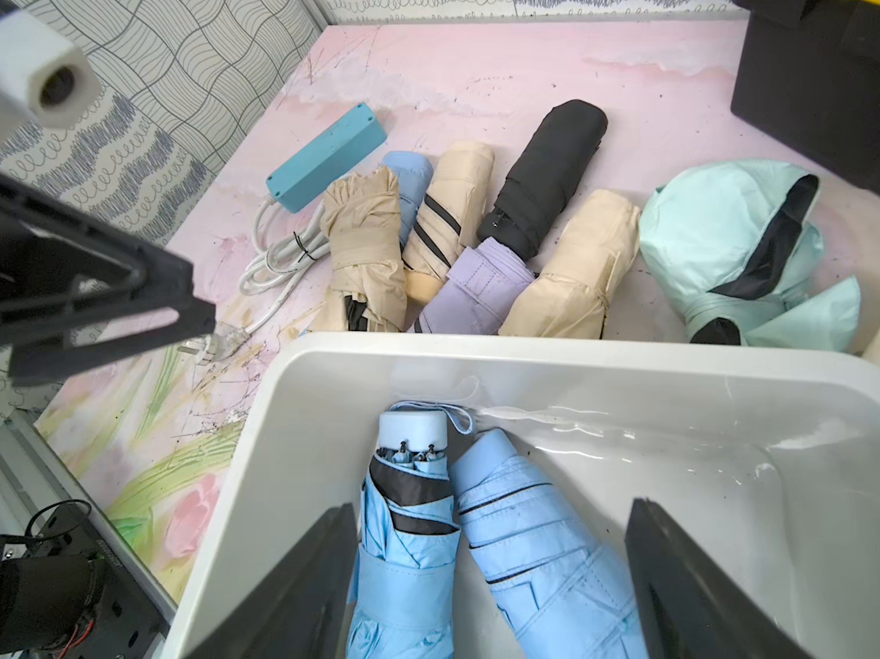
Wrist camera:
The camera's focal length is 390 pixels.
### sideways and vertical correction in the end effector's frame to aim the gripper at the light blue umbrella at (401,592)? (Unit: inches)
left 2.0, down 6.2

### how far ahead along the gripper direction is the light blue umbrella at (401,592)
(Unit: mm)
72

